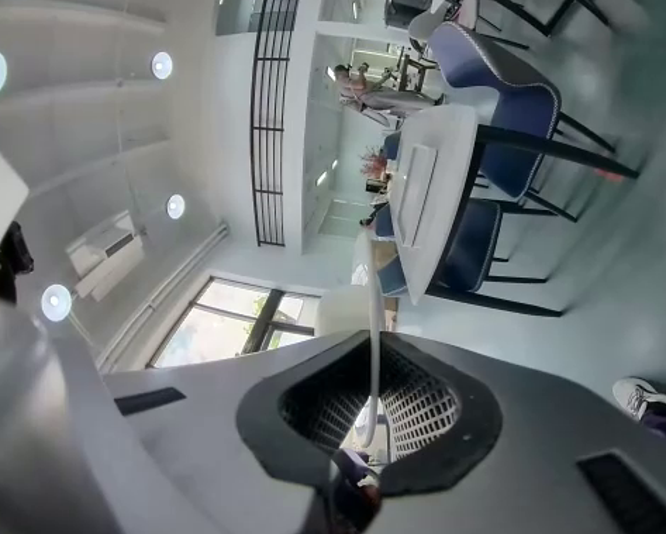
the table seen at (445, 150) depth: 19 inches
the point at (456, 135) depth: 16 inches
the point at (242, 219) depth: 218 inches
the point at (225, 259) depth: 212 inches
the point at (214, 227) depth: 226 inches
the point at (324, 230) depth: 255 inches
